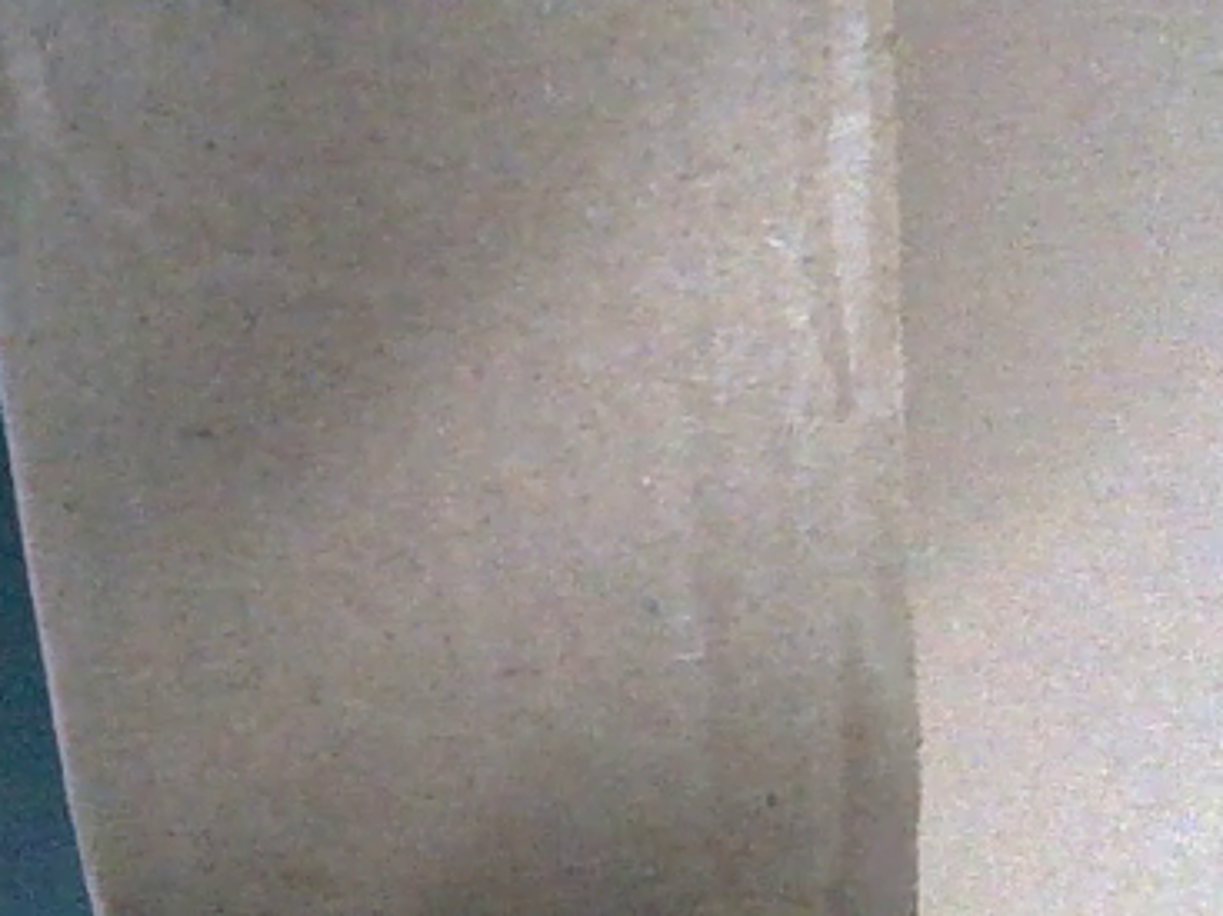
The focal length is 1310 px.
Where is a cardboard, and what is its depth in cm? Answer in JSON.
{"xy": [424, 121], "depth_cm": 6.6}
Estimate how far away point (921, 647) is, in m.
0.151
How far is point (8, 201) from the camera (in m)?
0.067
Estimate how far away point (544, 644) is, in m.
0.071
